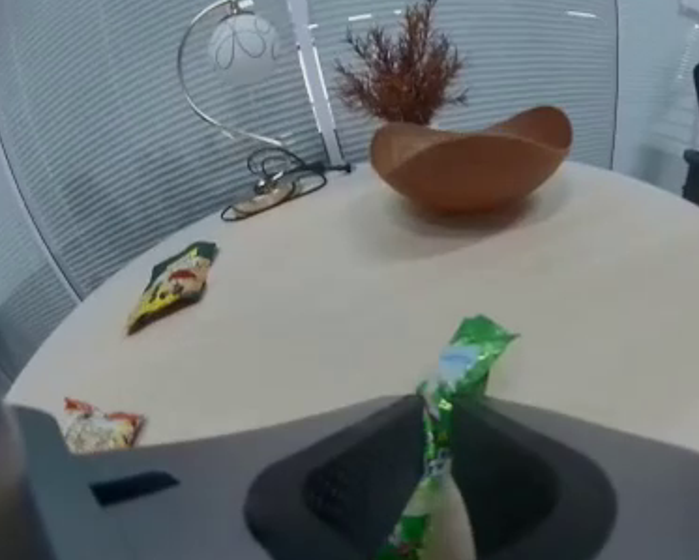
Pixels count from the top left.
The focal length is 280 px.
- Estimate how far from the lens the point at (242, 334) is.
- 0.246 metres from the camera.
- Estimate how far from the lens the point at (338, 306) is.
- 0.232 metres from the camera.
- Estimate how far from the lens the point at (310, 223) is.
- 0.404 metres from the camera.
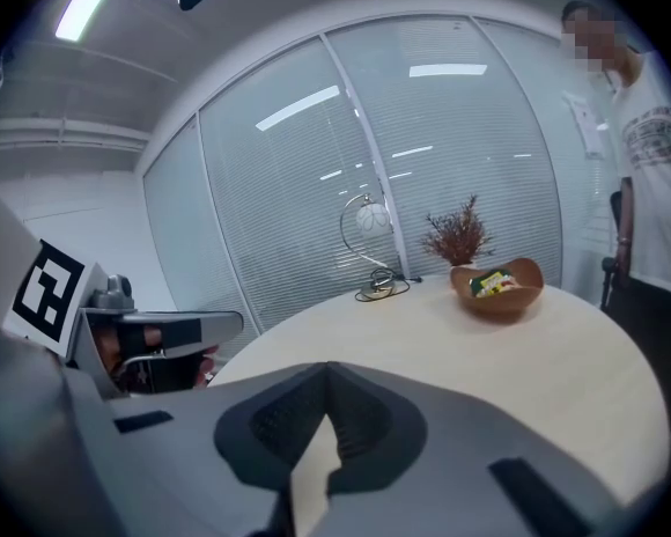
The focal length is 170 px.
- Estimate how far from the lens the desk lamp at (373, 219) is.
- 0.603 metres from the camera.
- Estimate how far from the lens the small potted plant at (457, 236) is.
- 0.482 metres from the camera.
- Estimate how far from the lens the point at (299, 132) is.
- 0.835 metres from the camera.
